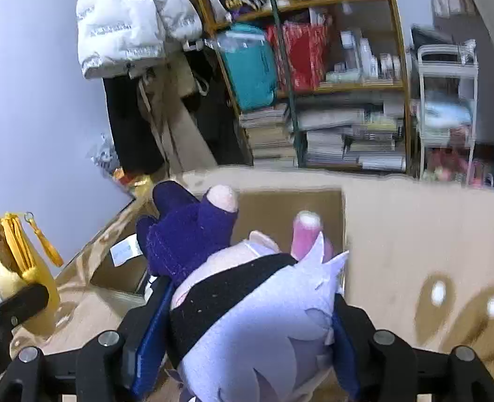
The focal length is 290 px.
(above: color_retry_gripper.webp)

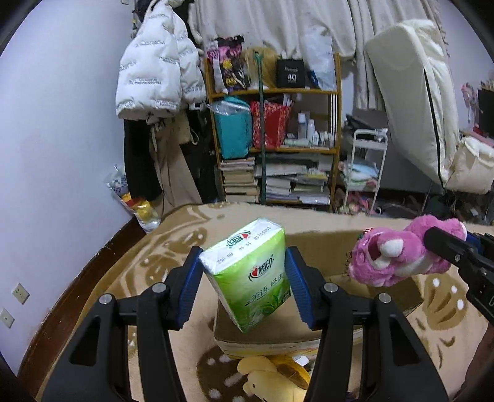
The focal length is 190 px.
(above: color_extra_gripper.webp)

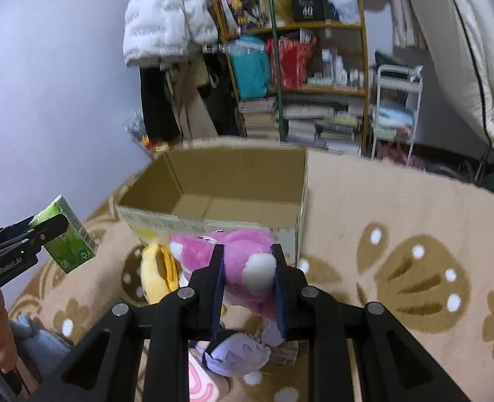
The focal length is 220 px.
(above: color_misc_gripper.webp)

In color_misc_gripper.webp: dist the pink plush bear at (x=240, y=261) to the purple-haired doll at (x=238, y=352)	130 millimeters
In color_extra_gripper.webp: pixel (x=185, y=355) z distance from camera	203 millimeters
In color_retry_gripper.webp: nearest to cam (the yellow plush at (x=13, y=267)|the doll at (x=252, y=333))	the doll
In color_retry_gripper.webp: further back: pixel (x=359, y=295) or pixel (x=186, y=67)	pixel (x=186, y=67)
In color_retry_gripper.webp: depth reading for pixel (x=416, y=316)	251 millimeters
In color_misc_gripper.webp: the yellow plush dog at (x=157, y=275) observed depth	240 millimeters
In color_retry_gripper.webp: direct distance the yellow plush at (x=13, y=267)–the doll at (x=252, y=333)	164 millimeters
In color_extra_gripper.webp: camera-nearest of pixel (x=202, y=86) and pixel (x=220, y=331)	pixel (x=220, y=331)
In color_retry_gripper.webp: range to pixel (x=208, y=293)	89 millimeters
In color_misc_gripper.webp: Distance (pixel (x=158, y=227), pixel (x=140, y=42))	822 millimeters
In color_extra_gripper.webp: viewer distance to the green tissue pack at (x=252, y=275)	100 millimeters
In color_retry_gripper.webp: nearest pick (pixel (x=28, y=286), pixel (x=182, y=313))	pixel (x=182, y=313)
